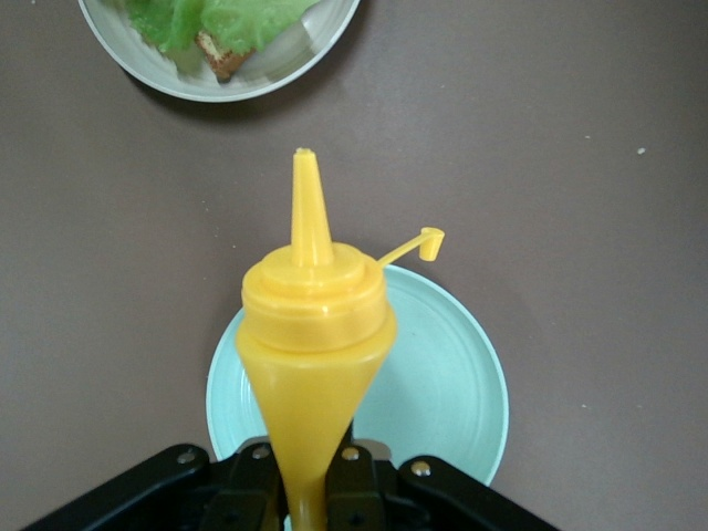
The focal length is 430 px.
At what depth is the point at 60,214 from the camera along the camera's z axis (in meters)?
0.318

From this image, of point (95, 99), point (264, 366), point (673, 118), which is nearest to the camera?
point (264, 366)

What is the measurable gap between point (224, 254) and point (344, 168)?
0.349ft

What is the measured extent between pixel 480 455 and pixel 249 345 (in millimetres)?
239

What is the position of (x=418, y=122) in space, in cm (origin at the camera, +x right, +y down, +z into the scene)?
(4.2, -9.9, 29.3)

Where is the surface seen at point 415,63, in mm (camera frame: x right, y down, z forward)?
(40, -139, 291)

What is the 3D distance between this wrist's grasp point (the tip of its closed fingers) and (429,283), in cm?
12.9

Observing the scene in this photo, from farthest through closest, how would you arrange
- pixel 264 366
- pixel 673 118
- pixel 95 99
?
pixel 95 99
pixel 673 118
pixel 264 366

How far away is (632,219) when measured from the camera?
0.934ft

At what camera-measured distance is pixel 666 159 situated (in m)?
0.281

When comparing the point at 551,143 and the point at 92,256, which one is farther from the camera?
the point at 92,256

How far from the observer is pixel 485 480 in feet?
0.901

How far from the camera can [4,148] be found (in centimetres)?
31.8

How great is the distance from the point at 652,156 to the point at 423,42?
171mm

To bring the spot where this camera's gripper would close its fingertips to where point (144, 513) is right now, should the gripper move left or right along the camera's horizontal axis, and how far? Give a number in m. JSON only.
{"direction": "left", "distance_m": 0.036}

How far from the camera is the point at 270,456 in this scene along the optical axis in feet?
0.382

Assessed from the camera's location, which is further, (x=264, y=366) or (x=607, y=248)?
(x=607, y=248)

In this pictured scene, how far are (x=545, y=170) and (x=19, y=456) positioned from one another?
44.8 centimetres

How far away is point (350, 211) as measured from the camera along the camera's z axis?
0.300 metres

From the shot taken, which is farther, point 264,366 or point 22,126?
point 22,126

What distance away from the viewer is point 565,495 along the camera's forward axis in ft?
0.980

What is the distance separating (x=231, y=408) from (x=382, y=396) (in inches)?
4.13

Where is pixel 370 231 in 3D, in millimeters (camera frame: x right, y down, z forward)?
(9, -25, 300)

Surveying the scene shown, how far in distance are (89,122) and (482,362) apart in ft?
1.074

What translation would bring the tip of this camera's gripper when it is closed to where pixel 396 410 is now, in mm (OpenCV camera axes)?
(38, 40, 134)

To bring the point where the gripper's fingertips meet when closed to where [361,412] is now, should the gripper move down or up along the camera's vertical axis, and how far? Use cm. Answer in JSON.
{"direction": "down", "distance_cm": 4.2}

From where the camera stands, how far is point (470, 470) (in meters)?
0.283
